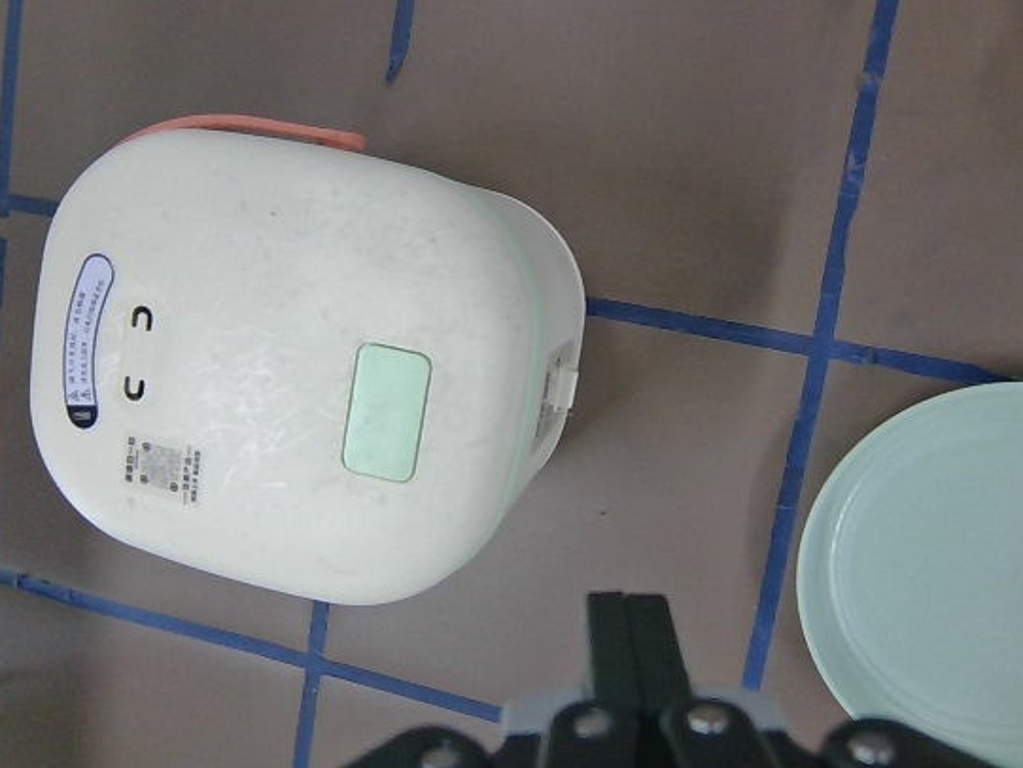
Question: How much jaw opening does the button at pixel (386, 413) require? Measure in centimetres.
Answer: roughly 2.6 centimetres

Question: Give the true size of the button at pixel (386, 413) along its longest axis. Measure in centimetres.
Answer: It's about 4.5 centimetres long.

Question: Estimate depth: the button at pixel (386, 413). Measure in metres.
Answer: I'd estimate 0.297 metres.

